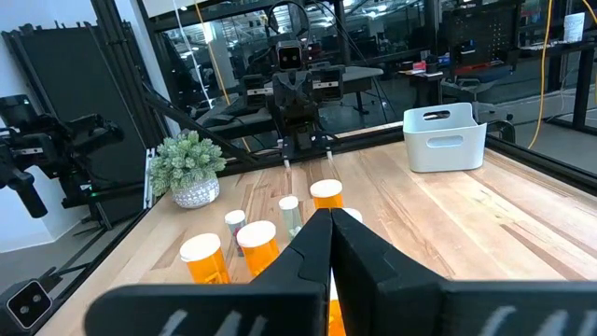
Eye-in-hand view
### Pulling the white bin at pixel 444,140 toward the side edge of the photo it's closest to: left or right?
right

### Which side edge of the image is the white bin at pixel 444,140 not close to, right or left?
left

